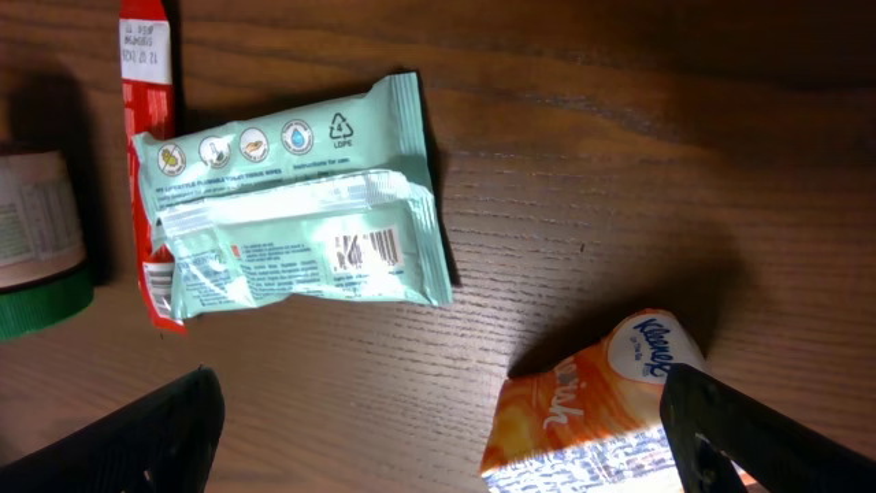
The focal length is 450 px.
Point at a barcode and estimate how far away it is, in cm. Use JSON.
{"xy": [370, 248], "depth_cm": 16.7}
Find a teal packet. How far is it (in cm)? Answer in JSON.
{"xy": [333, 237], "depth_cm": 16.9}
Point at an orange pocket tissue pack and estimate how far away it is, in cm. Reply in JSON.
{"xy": [576, 443], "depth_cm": 12.3}
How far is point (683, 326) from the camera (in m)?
0.155
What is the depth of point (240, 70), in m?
0.183
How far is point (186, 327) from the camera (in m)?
0.236
